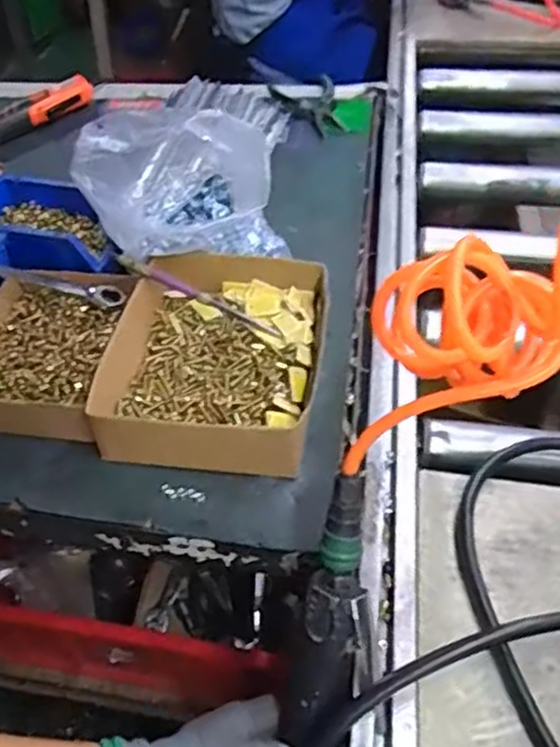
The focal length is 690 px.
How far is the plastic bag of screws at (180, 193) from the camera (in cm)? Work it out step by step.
Edge pixels: (72, 182), (271, 182)
Physical size ≈ 18.7 cm
Size in pixels = 271 − 72 = 199 px
Depth = focal length × physical size / size in pixels = 690 × 18.7 / 199 = 64.8 cm
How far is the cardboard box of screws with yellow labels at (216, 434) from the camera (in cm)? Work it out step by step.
Edge pixels: (94, 376), (316, 376)
Physical size ≈ 19.2 cm
Size in pixels = 316 − 94 = 222 px
Depth = focal length × physical size / size in pixels = 690 × 19.2 / 222 = 59.7 cm
